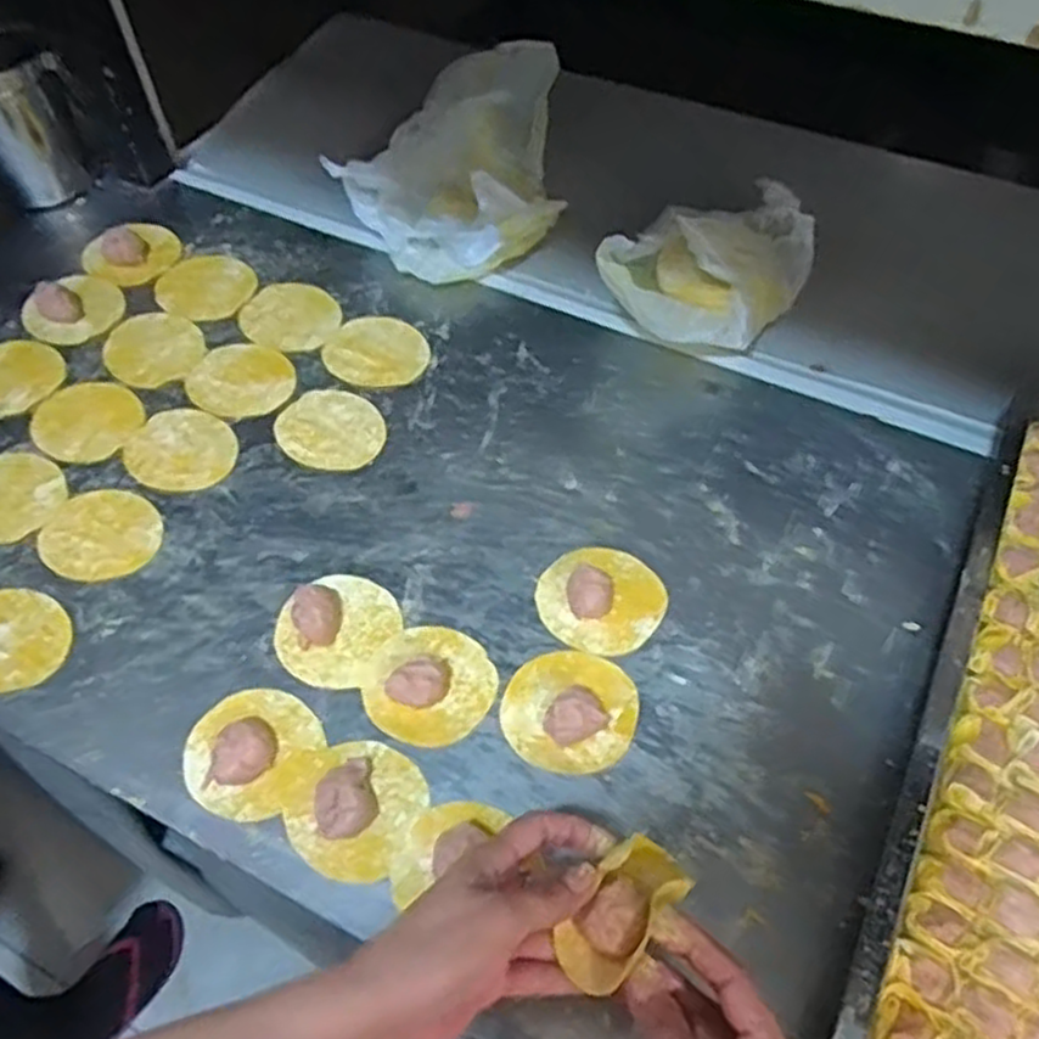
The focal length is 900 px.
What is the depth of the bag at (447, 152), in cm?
77.5
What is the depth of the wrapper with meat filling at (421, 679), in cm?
56.1
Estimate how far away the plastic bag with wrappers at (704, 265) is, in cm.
69.7
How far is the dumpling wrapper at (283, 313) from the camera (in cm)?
75.7
